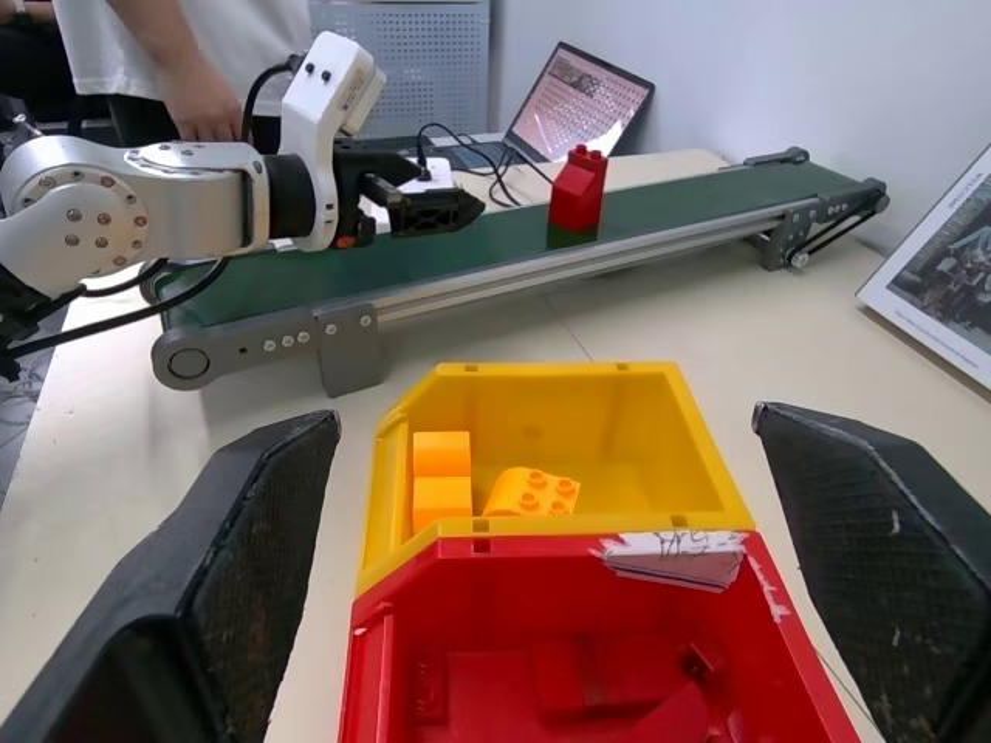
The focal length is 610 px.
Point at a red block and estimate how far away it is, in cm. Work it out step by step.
Pixel: (579, 186)
Opposite edges: (572, 229), (586, 147)
Apparent size = sqrt((586 - 572)^2 + (229 - 147)^2) = 83 px
True size ≈ 6.7 cm
Distance = focal length * true size / apparent size = 610 * 6.7 / 83 = 49.2 cm
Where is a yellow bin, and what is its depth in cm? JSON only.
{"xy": [621, 429], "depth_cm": 37.3}
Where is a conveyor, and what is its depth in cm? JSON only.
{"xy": [290, 302], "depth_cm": 39.5}
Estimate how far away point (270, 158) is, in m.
0.34
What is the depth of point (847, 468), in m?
0.08
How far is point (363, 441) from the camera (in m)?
0.40
